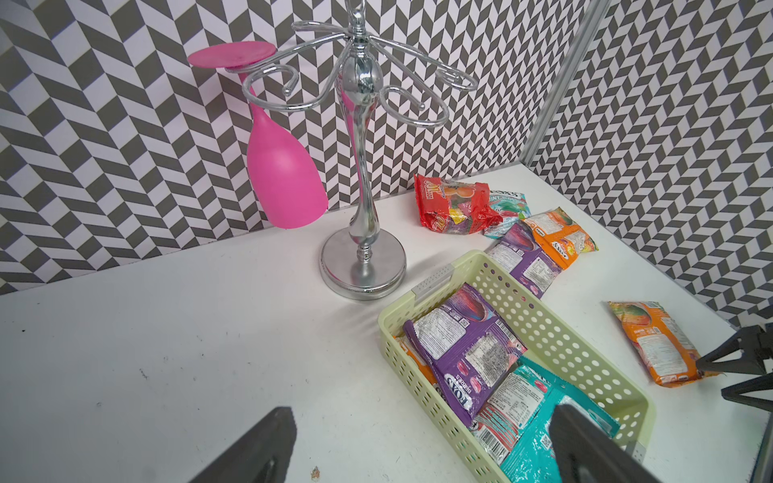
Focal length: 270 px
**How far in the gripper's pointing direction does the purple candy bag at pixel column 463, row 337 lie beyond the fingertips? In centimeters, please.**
22.2

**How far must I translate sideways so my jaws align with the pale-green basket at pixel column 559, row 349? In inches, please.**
right by 8.2

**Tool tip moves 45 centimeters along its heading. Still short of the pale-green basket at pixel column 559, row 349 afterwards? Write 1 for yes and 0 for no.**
0

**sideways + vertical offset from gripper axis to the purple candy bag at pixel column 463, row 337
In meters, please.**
right by 0.072, down by 0.168

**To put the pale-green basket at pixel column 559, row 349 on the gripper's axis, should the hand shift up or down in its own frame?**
down

